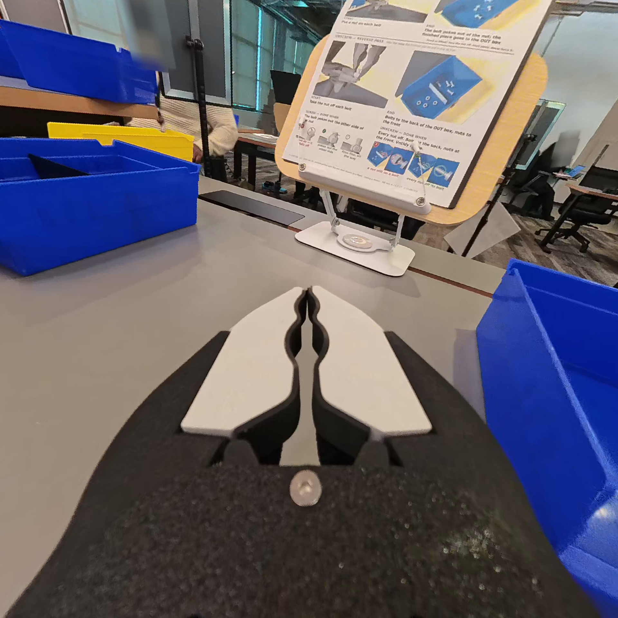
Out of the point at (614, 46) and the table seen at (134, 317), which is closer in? the table seen at (134, 317)
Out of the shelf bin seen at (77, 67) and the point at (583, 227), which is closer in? the shelf bin seen at (77, 67)
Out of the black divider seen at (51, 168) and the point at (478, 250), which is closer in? the black divider seen at (51, 168)
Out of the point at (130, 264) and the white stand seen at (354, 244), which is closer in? the point at (130, 264)
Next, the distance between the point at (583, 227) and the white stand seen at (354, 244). 6702 millimeters
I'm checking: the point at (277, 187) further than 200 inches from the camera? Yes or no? no
